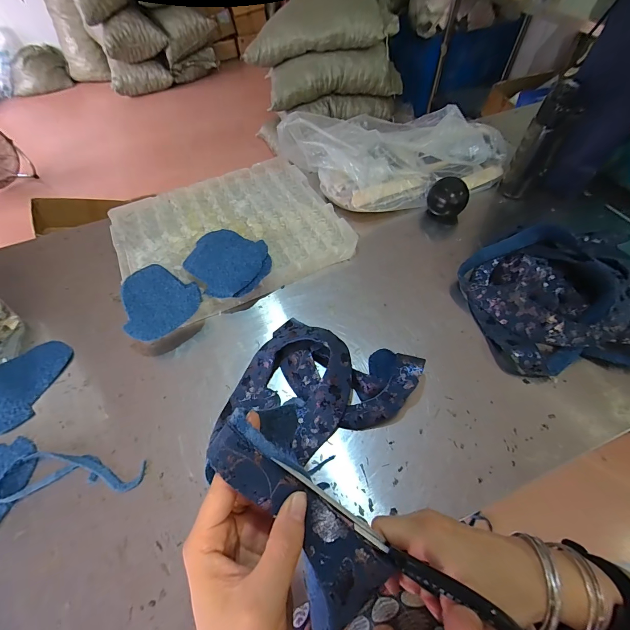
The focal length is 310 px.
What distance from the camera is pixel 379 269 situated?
61.6cm

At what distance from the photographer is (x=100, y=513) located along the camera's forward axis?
39.3 cm

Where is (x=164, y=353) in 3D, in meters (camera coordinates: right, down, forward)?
(-0.258, 0.065, 0.528)

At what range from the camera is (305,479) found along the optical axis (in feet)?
0.621

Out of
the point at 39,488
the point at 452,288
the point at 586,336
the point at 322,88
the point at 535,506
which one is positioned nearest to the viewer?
the point at 39,488

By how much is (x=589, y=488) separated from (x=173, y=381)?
69.38 inches

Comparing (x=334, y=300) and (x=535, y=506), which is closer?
(x=334, y=300)

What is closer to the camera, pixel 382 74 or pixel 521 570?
pixel 521 570

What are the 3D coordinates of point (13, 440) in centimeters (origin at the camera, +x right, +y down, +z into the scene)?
(-44.6, 18.6, 45.5)

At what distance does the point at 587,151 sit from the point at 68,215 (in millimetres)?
2255

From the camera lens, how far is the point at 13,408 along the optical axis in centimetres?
48.0

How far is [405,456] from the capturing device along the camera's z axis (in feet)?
1.370

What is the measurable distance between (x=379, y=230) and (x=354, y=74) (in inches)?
87.53

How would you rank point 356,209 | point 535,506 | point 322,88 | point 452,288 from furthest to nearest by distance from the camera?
point 322,88, point 535,506, point 356,209, point 452,288

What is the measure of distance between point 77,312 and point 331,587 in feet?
2.159

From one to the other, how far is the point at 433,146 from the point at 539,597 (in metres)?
0.761

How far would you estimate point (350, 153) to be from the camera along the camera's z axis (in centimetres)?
70.0

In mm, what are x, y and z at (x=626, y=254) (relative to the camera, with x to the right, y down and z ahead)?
(584, -113, 577)

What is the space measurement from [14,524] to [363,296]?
59.5cm

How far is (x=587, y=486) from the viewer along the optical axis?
133.1 centimetres

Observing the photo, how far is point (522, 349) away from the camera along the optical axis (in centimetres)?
47.1

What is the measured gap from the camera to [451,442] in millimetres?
424

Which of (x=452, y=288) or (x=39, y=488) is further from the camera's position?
(x=452, y=288)
